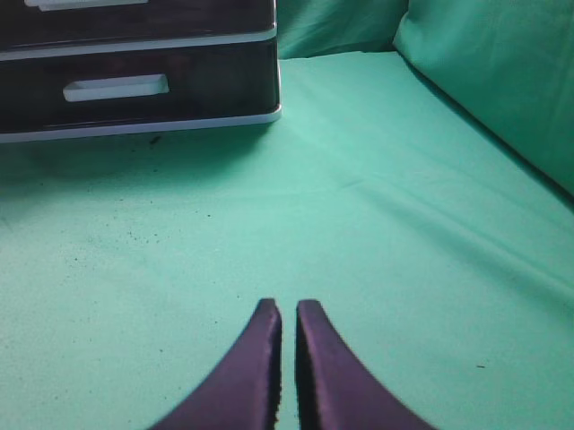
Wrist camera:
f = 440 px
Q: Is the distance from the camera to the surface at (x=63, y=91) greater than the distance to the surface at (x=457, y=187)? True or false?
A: true
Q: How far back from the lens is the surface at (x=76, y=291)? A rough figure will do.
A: approximately 33 centimetres
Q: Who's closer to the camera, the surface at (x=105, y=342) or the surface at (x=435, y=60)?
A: the surface at (x=105, y=342)
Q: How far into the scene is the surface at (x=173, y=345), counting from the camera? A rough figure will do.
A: approximately 28 centimetres
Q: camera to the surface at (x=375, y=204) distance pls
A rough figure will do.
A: approximately 39 centimetres
